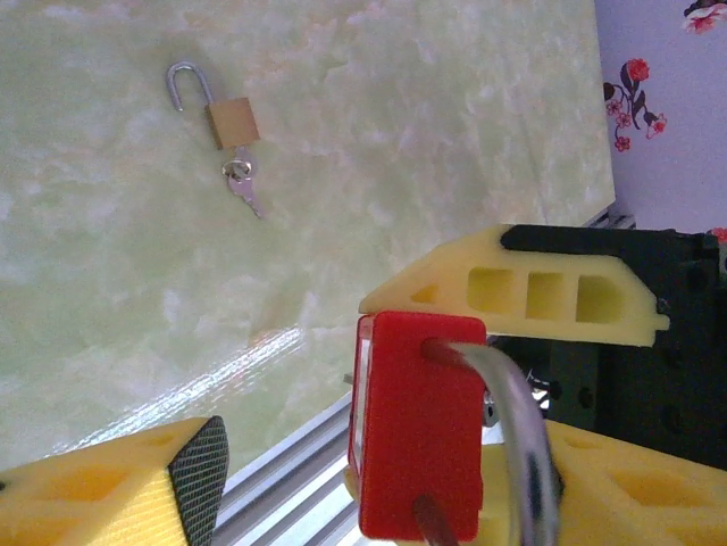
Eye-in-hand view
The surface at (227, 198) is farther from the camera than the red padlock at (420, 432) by 18.1cm.
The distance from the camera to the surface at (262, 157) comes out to 27.0cm.
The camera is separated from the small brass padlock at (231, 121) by 24.6cm.
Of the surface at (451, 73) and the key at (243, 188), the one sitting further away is the surface at (451, 73).
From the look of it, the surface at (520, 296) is 9.9cm from the camera.
